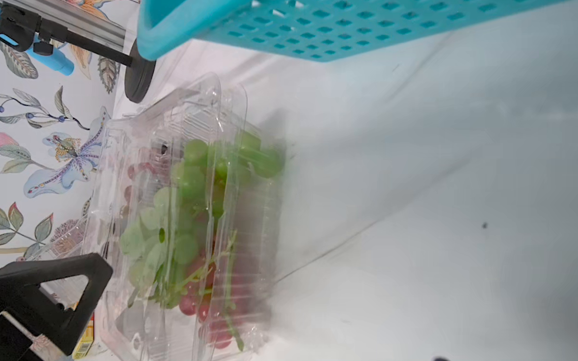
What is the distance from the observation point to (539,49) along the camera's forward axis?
0.431 feet

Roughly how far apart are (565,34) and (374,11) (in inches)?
2.58

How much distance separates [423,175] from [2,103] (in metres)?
0.777

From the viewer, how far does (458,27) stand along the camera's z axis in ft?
0.497

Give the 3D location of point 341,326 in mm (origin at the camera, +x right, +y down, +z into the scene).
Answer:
(26, 71, 166)

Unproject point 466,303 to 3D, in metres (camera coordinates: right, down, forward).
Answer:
(0.068, 0.045, 0.130)

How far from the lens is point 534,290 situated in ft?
0.384

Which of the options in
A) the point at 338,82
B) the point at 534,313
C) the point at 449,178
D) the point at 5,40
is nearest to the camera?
the point at 534,313

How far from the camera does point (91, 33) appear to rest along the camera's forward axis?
2.266 ft

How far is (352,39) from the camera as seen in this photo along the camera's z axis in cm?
16.6

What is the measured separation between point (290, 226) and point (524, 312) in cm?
12.2

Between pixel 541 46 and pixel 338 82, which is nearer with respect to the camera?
pixel 541 46

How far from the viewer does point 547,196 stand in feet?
0.394

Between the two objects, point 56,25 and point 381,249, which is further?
point 56,25

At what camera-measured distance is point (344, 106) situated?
0.194m

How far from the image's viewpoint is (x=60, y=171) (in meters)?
0.655

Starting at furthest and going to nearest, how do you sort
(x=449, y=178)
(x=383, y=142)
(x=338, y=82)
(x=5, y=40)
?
1. (x=5, y=40)
2. (x=338, y=82)
3. (x=383, y=142)
4. (x=449, y=178)

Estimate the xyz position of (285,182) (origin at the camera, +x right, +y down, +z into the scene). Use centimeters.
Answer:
(-0.4, 0.2, 21.9)

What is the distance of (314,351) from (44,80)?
0.760 m

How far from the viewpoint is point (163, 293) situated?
0.613 ft

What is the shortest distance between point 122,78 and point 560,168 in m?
0.700

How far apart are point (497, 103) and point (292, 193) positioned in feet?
0.376

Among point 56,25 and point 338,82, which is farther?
point 56,25
